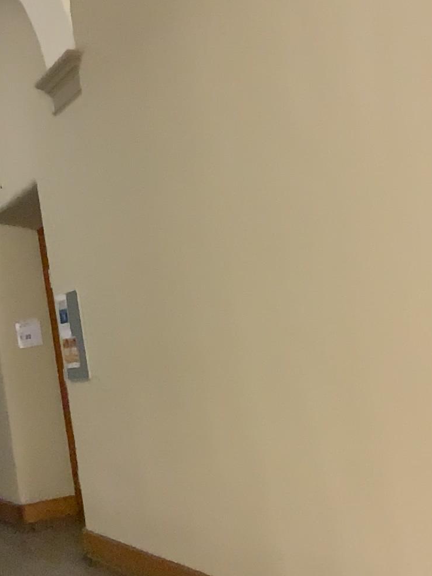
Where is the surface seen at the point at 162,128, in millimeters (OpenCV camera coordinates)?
(-270, -806, 4696)

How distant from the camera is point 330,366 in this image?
3.71 metres

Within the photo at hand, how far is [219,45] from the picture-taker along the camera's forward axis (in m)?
4.12

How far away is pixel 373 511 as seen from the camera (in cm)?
357

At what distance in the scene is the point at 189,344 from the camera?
473 centimetres

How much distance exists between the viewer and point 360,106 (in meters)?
3.33

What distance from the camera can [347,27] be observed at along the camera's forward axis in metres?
3.34

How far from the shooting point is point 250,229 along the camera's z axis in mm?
4088

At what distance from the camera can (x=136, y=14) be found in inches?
190

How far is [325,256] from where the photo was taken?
363cm
